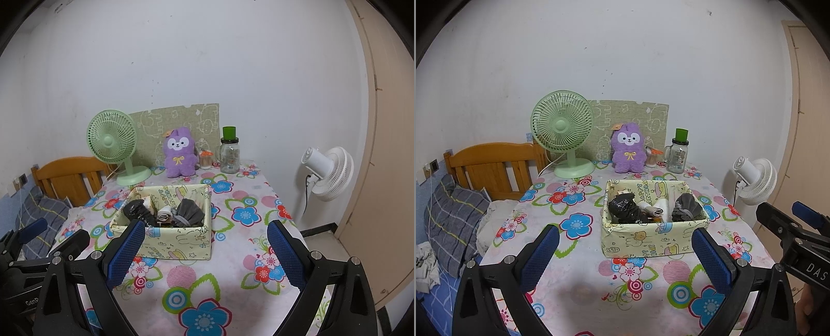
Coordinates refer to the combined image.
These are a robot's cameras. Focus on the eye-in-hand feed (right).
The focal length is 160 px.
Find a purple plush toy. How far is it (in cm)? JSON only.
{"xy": [629, 151], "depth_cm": 62.1}
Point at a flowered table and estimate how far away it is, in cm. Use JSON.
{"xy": [597, 284], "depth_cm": 23.8}
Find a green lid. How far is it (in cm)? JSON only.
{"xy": [681, 135], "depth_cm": 59.3}
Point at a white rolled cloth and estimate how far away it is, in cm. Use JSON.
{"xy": [657, 209], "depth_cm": 30.5}
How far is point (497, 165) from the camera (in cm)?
67.9
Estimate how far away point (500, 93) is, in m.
0.529
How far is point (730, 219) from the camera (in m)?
0.395
